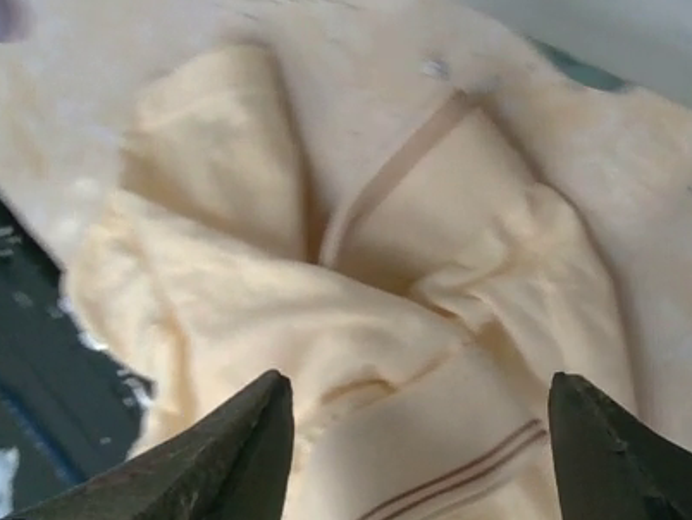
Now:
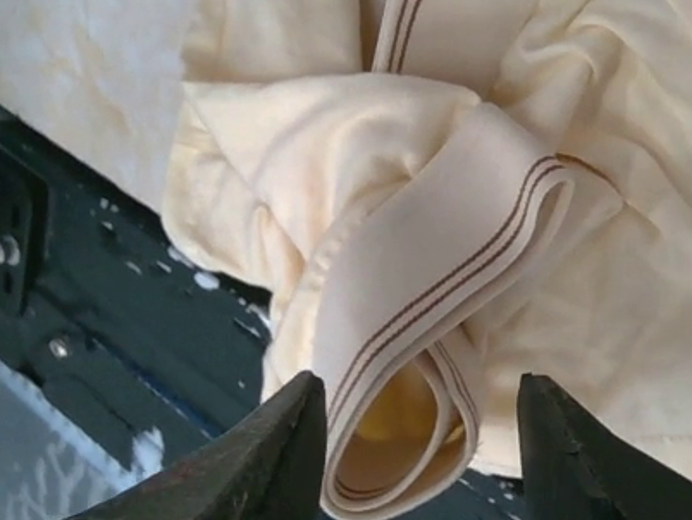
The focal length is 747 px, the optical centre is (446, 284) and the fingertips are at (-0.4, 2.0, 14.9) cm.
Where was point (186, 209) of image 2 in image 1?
[89, 283]
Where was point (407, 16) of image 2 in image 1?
[352, 228]
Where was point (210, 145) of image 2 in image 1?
[127, 236]
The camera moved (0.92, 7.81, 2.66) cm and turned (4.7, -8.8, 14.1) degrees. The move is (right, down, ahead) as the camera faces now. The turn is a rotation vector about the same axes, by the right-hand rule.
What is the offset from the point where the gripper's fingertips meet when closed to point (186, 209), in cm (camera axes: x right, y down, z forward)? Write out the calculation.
Match in image 1: (89, 283)
Lens distortion: small
With the camera's turn undone = (89, 283) rotated by (-4.7, 8.8, -14.1) degrees = (235, 411)
Parallax in y = 411 - 209 = 202 px
Pixels from centre = 411 - 284 = 127 px
Depth = (focal length * move down - pixels from centre * move ahead) / parallax = (747 * 7.81 - 127 * 2.66) / 202 = (5834.07 - 337.82) / 202 = 5496.25 / 202 = 27.2 cm
Right of the camera = (x - centre x) * depth / focal length = (186 - 446) * 27.2 / 747 = -9.5 cm
Down from the camera = (y - centre y) * depth / focal length = (209 - 284) * 27.2 / 747 = -2.7 cm
From the fingertips = (right, down, depth) - fingertips = (-9.5, -2.7, 27.2) - (-0.4, 2.0, 14.9) = (-9.1, -4.7, 12.3) cm
Is that point where the fingertips would close? no
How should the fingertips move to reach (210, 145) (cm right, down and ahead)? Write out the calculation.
Match in image 1: (127, 236)
Lens distortion: small
With the camera's turn undone = (127, 236) rotated by (-4.7, 8.8, -14.1) degrees = (259, 359)
Parallax in y = 359 - 145 = 214 px
Pixels from centre = 359 - 284 = 75 px
Depth = (focal length * move down - pixels from centre * move ahead) / parallax = (747 * 7.81 - 75 * 2.66) / 214 = (5834.07 - 199.5) / 214 = 5634.57 / 214 = 26.3 cm
Right of the camera = (x - centre x) * depth / focal length = (210 - 446) * 26.3 / 747 = -8.3 cm
Down from the camera = (y - centre y) * depth / focal length = (145 - 284) * 26.3 / 747 = -4.9 cm
From the fingertips = (right, down, depth) - fingertips = (-8.3, -4.9, 26.3) - (-0.4, 2.0, 14.9) = (-7.9, -6.9, 11.4) cm
Is that point where the fingertips would close? no
